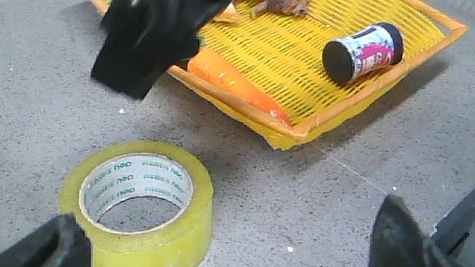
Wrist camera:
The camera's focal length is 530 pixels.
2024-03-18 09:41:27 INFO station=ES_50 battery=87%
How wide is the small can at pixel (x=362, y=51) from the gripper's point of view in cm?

Around 4.4 cm, I'd say.

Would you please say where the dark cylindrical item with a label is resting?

In the yellow tray

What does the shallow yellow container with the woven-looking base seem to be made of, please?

It looks like plastic

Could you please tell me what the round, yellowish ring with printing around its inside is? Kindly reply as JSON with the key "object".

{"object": "roll of tape"}

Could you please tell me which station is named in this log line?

ES_50

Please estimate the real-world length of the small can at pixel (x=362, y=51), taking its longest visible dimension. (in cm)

It measures roughly 8.9 cm.

